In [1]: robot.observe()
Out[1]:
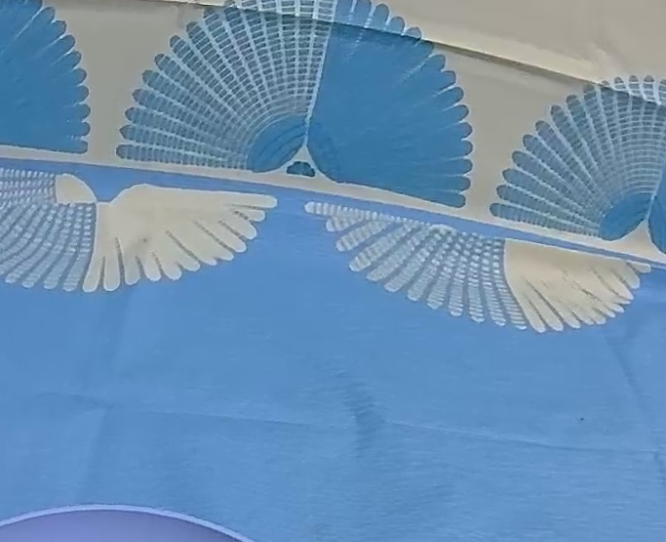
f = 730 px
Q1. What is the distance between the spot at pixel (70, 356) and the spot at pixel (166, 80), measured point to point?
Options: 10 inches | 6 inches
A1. 10 inches

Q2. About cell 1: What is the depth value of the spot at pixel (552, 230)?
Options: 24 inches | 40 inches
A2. 24 inches

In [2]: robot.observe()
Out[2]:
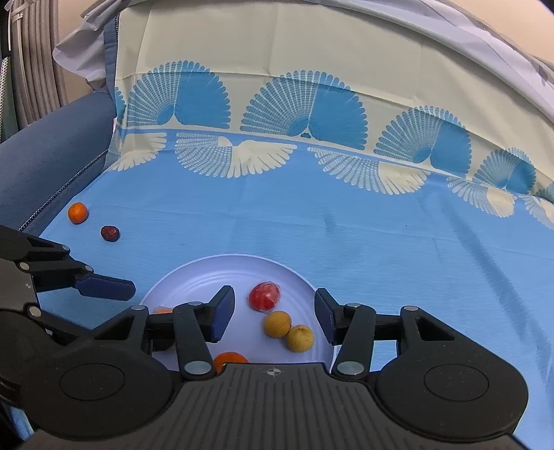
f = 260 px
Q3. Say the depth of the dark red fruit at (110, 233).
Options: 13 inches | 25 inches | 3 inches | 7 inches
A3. 13 inches

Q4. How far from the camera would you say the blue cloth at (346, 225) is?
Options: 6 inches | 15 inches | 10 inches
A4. 15 inches

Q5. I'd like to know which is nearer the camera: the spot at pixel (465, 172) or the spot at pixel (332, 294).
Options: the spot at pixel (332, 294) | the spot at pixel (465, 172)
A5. the spot at pixel (332, 294)

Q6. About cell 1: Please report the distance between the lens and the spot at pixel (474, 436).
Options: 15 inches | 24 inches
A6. 15 inches

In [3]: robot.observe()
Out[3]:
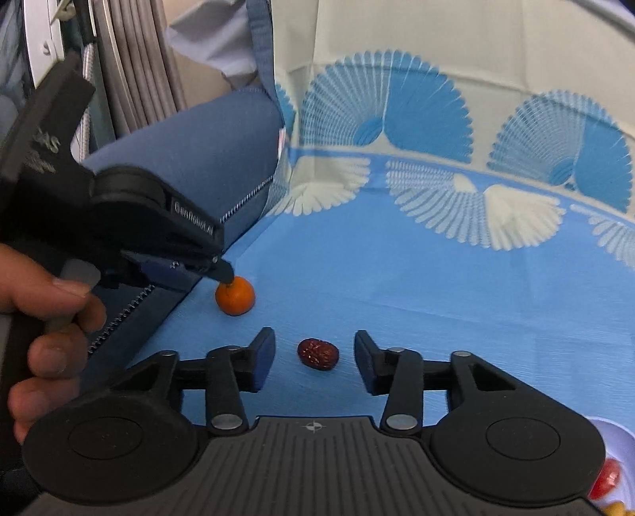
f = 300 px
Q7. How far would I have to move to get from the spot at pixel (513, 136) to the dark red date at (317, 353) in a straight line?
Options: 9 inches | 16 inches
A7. 16 inches

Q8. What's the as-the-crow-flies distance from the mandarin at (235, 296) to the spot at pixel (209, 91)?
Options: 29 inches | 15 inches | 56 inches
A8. 29 inches

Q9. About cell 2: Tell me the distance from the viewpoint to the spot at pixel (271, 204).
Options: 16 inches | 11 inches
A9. 16 inches

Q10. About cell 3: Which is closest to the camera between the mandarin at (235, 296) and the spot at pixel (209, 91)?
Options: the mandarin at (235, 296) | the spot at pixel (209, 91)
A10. the mandarin at (235, 296)

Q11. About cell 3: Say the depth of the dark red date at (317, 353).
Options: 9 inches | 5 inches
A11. 9 inches

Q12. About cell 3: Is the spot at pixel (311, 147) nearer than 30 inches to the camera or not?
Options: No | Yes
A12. Yes

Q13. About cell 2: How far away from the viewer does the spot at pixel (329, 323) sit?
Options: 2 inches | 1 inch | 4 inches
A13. 4 inches

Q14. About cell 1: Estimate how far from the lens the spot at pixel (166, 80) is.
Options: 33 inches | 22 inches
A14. 22 inches

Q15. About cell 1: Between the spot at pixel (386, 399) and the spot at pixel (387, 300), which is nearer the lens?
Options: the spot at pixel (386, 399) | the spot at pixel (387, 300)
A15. the spot at pixel (386, 399)

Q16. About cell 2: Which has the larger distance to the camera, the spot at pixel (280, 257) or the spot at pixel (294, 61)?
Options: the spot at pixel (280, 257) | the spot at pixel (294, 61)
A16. the spot at pixel (294, 61)

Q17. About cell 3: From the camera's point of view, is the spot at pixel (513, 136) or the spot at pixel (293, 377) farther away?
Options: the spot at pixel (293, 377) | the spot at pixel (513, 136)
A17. the spot at pixel (513, 136)

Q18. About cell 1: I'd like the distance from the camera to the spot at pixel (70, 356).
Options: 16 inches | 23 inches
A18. 16 inches

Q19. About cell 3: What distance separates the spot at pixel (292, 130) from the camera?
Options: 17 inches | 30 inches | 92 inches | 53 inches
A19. 17 inches

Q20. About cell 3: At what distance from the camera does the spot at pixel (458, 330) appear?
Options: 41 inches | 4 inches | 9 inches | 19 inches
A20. 9 inches

